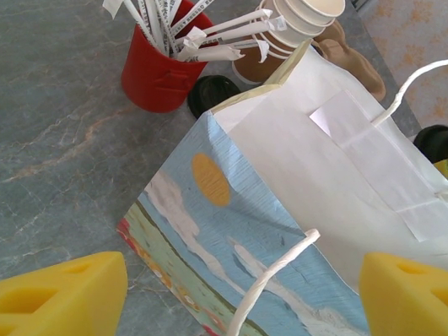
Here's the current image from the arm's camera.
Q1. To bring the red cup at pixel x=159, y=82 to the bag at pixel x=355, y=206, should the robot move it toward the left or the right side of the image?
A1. Right.

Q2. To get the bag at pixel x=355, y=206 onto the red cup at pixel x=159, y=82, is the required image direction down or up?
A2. Up.

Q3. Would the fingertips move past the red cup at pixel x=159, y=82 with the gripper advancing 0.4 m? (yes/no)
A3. Yes.

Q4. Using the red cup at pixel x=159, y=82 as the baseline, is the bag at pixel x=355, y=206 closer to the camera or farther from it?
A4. Closer.

